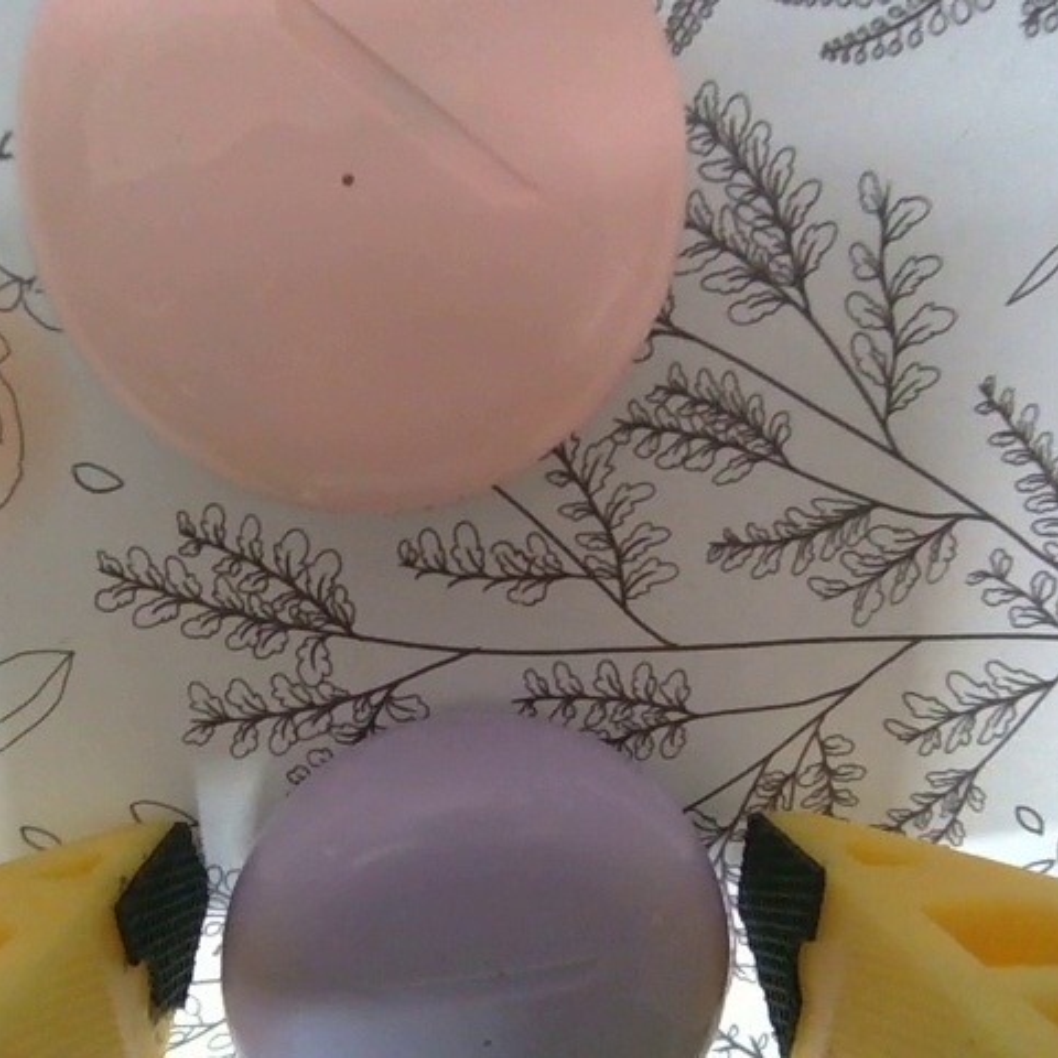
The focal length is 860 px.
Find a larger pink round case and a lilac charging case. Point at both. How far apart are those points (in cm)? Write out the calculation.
Larger pink round case: at (351, 230), depth ≈ 5.8 cm
Lilac charging case: at (481, 871), depth ≈ 7.7 cm
Offset across the image ≈ 5.2 cm
Depth offset = 7.7 - 5.8 = 1.9 cm
Total distance = sqrt(offset across the image^2 + depth offset^2) = sqrt(5.2^2 + 1.9^2) = 5.5 cm
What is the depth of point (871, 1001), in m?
0.067
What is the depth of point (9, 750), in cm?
8.8
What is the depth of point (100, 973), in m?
0.069
